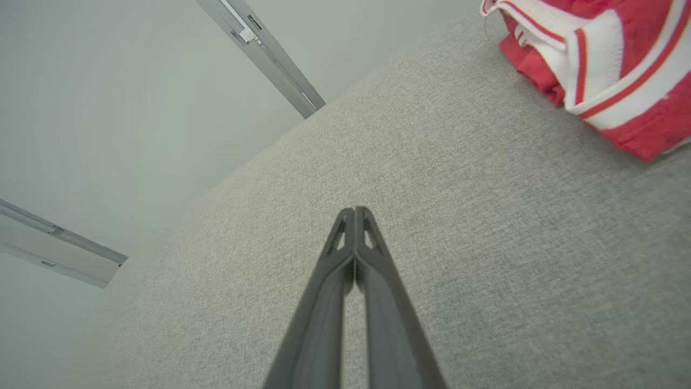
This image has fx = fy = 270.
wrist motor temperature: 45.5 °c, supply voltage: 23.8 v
(1) Identify whichever of the red garment near (x=609, y=65) and the spot at pixel (x=367, y=79) lies farther from the camera.
Solution: spot at pixel (x=367, y=79)
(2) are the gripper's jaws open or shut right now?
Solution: shut, tips together
(3) What's the depth to the spot at pixel (x=503, y=41)? Answer in cm.
Solution: 21.4
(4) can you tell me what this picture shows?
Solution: a dark grey gripper points out over a plain grey fabric-like surface, with some striped cloth in the top right corner and a pale wall or panel with metal strips behind.
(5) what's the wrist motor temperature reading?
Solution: the wrist motor is at 45.5 °c.
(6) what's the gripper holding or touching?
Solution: nothing
